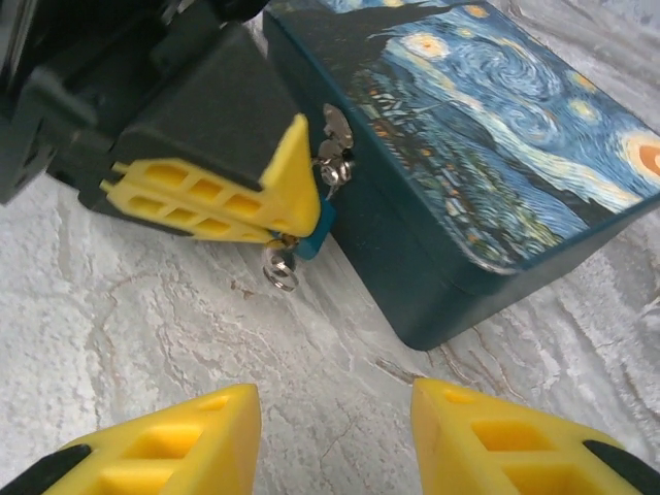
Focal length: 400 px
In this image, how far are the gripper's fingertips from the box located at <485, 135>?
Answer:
~4.6in
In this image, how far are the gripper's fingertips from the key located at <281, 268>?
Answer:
~2.4in
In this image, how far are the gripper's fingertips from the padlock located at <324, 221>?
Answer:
~3.1in
